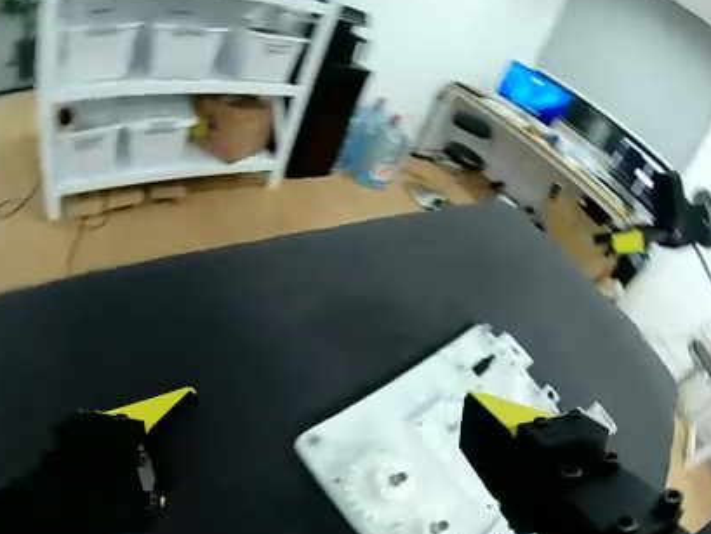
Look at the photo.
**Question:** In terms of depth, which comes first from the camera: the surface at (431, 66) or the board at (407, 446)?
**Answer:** board at (407, 446)

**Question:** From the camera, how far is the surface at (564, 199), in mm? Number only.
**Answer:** 1602

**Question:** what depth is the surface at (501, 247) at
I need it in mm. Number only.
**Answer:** 677

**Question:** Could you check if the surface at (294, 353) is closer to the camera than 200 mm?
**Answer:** no

